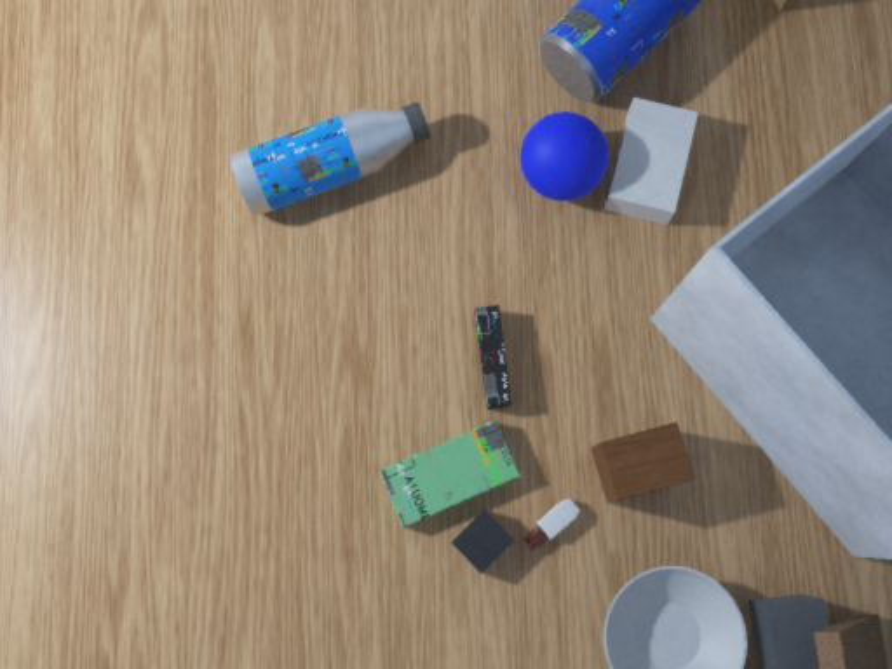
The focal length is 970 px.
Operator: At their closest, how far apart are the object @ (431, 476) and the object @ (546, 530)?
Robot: 3 centimeters
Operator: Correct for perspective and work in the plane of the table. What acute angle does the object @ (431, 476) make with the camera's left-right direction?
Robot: 23 degrees
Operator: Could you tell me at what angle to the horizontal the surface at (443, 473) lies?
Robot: 0 degrees
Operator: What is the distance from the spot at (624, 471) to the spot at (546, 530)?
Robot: 8 centimeters
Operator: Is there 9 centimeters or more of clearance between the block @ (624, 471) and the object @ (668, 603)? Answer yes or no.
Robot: No
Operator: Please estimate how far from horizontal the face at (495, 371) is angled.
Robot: 0 degrees
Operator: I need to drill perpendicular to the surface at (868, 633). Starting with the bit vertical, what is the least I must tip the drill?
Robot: 52 degrees
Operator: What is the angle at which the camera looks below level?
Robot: 79 degrees
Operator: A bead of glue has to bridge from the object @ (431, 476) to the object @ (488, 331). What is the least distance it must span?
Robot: 1 centimeter
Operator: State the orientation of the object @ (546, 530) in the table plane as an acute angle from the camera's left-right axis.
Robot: 40 degrees
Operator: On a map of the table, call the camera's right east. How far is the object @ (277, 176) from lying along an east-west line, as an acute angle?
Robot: 21 degrees
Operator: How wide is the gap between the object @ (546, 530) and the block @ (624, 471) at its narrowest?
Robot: 2 centimeters
